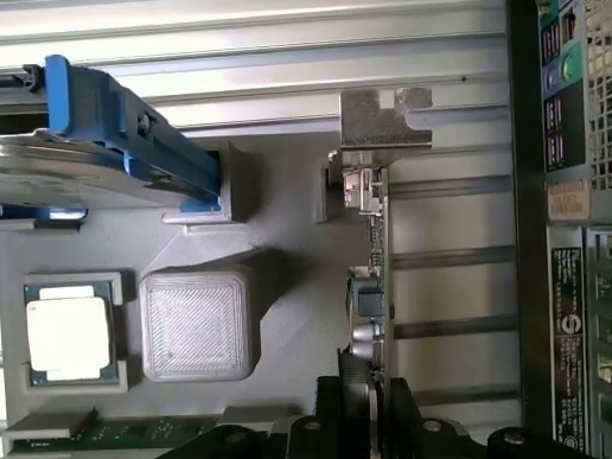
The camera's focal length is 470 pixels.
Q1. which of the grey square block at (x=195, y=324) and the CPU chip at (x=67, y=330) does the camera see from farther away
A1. the CPU chip

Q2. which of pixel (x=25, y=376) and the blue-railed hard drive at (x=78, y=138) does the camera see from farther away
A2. pixel (x=25, y=376)

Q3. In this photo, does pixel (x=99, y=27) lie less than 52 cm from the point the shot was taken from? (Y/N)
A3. Y

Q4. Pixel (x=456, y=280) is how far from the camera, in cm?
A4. 25.8 cm

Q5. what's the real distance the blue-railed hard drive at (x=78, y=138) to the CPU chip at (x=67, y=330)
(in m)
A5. 0.175 m

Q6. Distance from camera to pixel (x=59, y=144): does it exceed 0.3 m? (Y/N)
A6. N

